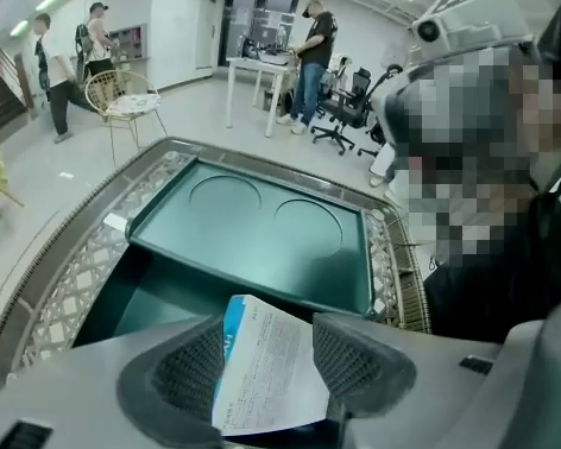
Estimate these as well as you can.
| the spot at pixel (163, 81) camera range (mm) | 2427 |
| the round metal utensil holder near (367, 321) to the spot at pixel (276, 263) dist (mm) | not in the image |
| teal container position in the image | (252, 225) |
